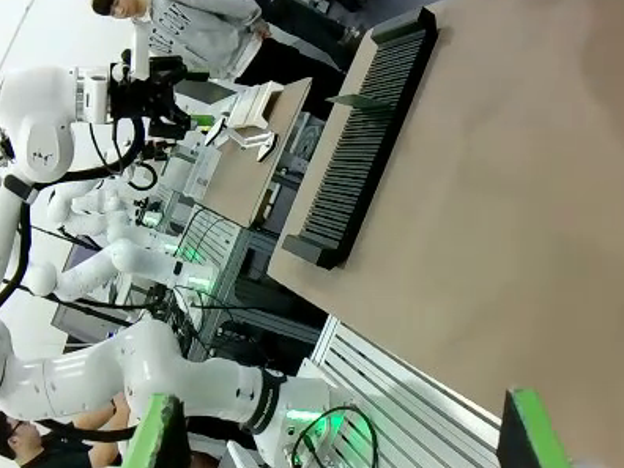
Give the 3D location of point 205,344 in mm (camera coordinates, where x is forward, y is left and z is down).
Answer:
(2122, 408, 421)

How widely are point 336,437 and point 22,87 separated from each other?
80.7 cm

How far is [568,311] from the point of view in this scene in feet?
1.64

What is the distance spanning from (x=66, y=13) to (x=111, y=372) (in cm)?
472.2

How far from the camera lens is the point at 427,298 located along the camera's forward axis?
2.310 feet

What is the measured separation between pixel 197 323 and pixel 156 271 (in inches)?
9.85

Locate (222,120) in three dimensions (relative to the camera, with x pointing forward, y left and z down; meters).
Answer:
(2.714, 0.435, -0.553)

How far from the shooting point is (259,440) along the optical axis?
1.05 metres

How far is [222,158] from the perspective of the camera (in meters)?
2.78

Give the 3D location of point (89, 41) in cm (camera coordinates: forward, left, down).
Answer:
(474.6, 205.3, -176.5)

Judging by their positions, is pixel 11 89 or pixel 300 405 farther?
pixel 300 405

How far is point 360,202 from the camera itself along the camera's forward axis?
0.92 meters

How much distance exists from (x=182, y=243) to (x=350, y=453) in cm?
210.4

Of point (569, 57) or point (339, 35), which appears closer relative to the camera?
point (569, 57)

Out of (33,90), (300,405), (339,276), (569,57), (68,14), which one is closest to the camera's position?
(569,57)

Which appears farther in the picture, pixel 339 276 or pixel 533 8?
pixel 339 276

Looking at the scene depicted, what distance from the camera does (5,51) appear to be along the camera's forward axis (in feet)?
14.57

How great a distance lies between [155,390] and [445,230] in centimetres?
54.2

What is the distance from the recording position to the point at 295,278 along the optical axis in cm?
106.8

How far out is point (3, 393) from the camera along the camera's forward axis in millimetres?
838

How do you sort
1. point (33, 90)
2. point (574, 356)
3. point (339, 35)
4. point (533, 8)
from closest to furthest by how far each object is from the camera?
point (574, 356) → point (533, 8) → point (33, 90) → point (339, 35)

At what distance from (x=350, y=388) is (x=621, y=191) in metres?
0.69

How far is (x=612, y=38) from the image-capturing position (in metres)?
0.56
